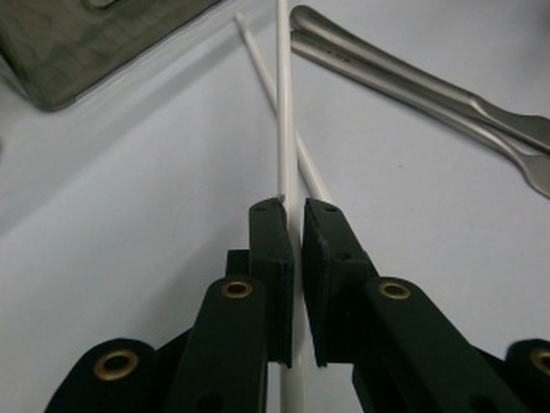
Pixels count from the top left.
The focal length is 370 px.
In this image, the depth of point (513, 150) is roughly 0.175 m.
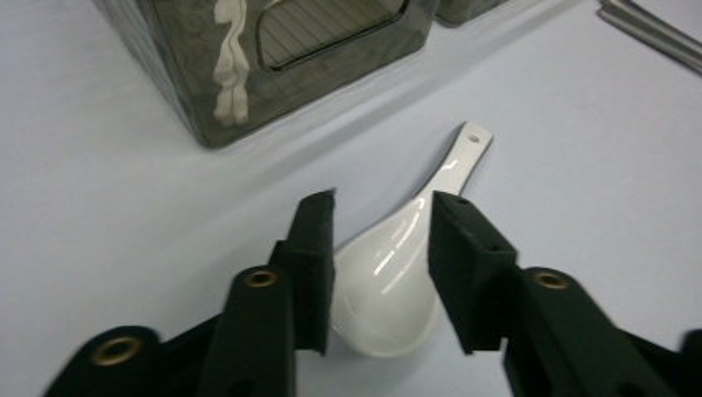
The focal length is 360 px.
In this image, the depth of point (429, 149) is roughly 0.187 m.
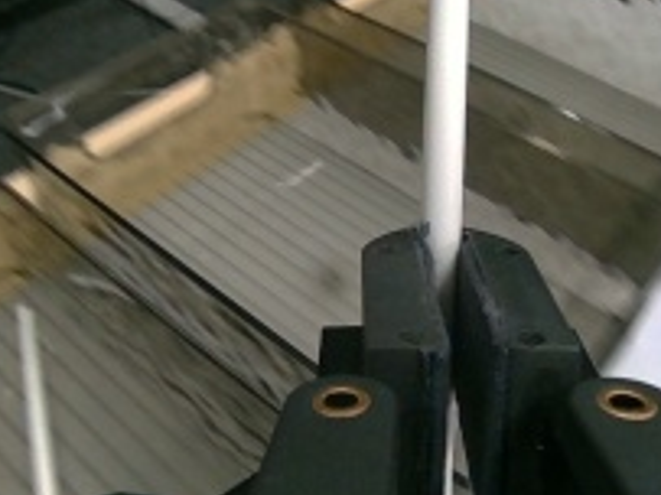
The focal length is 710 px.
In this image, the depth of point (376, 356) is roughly 0.078 m.
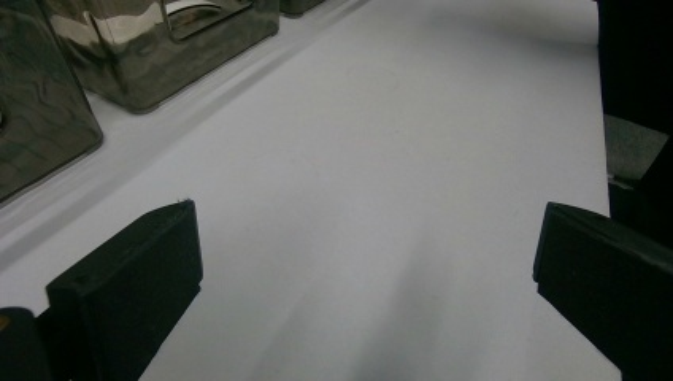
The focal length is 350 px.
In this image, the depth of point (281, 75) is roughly 0.250 m.
